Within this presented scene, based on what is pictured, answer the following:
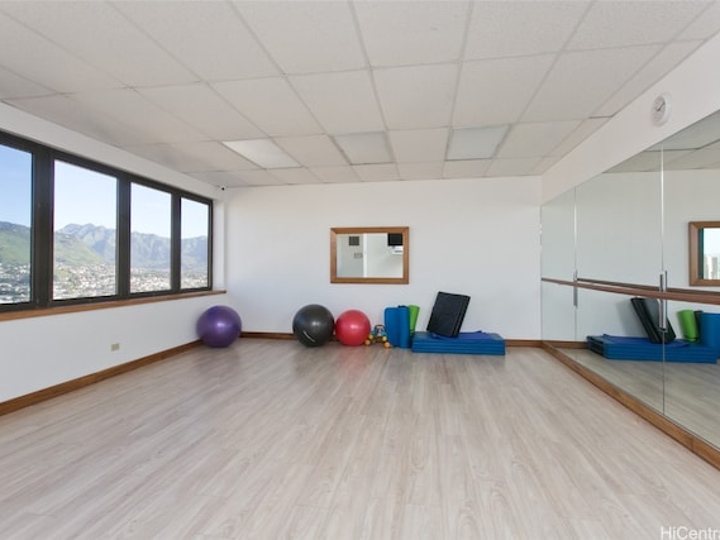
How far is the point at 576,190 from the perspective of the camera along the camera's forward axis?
4.13 meters

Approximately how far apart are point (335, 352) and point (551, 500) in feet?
11.5

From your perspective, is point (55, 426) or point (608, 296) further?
point (608, 296)

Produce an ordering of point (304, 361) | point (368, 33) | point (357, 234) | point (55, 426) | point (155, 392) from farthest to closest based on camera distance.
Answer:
point (357, 234) > point (304, 361) > point (155, 392) > point (55, 426) > point (368, 33)

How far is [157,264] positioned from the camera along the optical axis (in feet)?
15.9

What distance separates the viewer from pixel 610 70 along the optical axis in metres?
2.46

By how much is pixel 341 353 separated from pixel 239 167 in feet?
10.3

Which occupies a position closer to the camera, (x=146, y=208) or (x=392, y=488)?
(x=392, y=488)

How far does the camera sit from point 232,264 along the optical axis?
6.01m

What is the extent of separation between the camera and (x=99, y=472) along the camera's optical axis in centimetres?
202

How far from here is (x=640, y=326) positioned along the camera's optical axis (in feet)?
10.6

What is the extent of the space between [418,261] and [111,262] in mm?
4335

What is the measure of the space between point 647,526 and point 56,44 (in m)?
4.41

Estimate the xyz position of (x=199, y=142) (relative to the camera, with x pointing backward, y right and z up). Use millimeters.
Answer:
(-3873, -1900, 1508)

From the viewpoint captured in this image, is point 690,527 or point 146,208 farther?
point 146,208

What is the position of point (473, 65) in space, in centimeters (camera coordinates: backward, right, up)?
(-240, 83, 150)

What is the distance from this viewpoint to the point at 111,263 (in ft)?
13.6

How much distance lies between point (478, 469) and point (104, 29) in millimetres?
3597

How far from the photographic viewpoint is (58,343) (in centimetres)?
329

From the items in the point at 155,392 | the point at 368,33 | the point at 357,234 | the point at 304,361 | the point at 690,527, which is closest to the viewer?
the point at 690,527

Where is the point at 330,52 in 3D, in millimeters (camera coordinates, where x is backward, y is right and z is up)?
(-2265, -201, 1502)

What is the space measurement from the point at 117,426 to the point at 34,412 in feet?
3.09

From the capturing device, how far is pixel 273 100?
9.57ft
